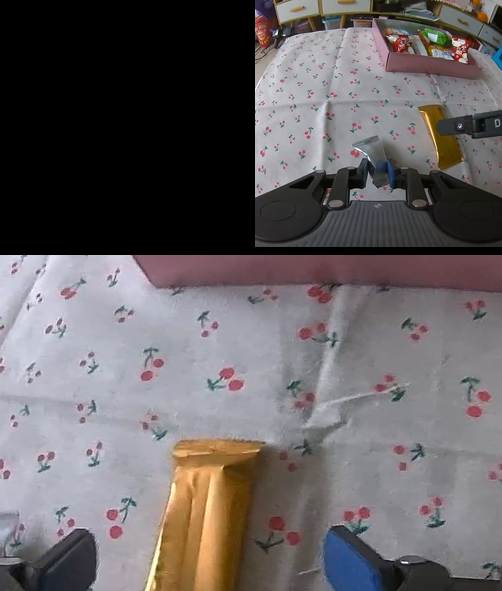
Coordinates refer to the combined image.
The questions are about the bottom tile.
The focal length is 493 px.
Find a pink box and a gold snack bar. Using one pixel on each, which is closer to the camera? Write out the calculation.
Pink box: at (380, 258), depth ~ 20.2 cm
Gold snack bar: at (201, 549), depth ~ 17.5 cm
Compare the depths: 17.5 < 20.2
Closer to the camera: gold snack bar
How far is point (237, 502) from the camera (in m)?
0.182
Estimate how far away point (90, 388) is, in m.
0.244
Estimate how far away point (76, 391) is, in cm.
24.6
